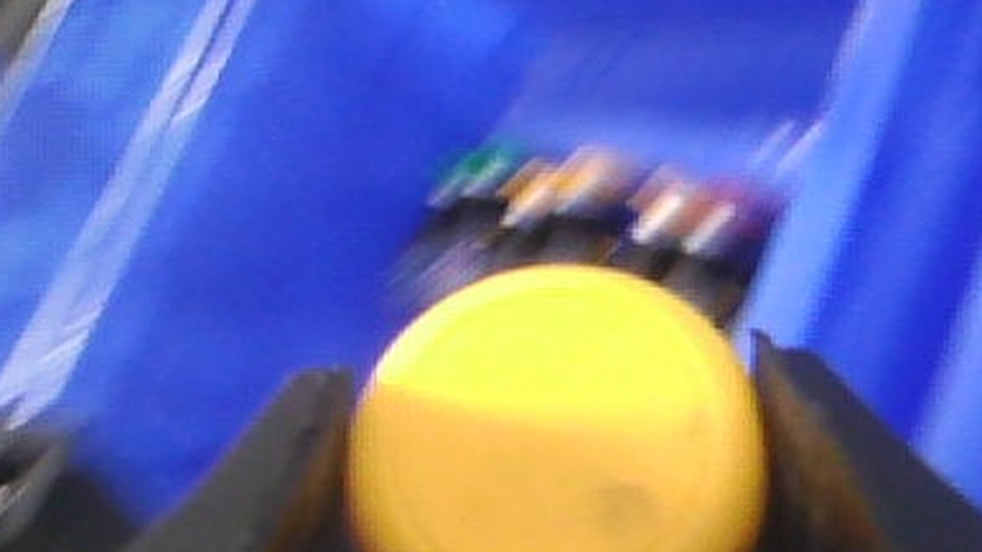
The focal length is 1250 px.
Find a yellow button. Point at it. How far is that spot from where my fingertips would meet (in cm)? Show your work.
Where the fingertips would meet: at (561, 454), depth ≈ 11.7 cm
Yellow button: at (555, 438), depth ≈ 9.8 cm
Ahead = object depth − fingertip depth = 9.8 − 11.7 = -1.9 cm
Right of the fingertips ≈ -0.1 cm
Down from the fingertips ≈ -0.6 cm
Total distance = √(ahead² + right² + down²) = √((-1.9)² + (-0.1)² + (-0.6)²) = 2.0 cm
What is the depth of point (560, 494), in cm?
9.5
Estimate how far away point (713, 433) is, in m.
0.097
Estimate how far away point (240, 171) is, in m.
0.617
